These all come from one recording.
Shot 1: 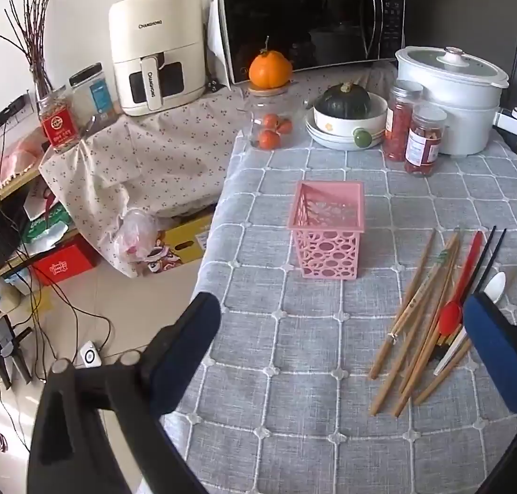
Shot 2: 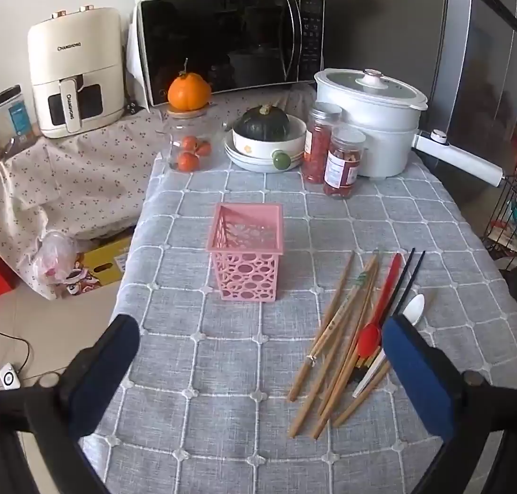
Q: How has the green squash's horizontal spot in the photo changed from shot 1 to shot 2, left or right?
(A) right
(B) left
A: B
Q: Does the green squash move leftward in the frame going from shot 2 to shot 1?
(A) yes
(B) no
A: B
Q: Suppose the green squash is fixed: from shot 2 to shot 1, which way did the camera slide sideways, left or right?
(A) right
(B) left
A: B
